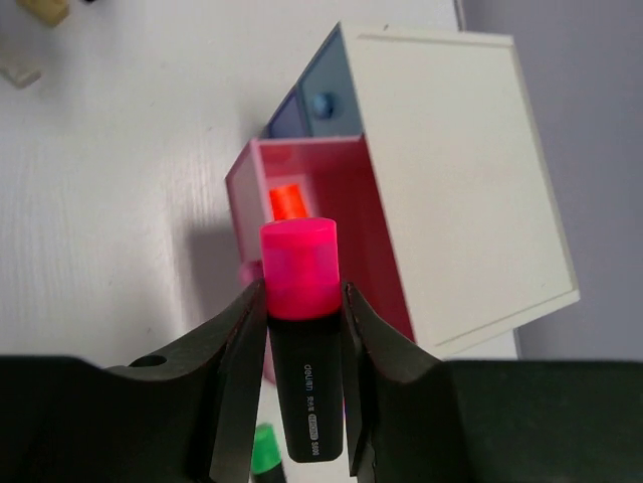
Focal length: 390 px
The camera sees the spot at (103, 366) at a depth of 31cm.
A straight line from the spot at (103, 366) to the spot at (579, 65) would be 56cm long.
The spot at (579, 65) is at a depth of 43cm.
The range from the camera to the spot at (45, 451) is 3cm.
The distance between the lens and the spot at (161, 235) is 34cm.
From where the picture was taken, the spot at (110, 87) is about 34cm away.
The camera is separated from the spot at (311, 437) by 15cm.
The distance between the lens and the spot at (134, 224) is 33cm.
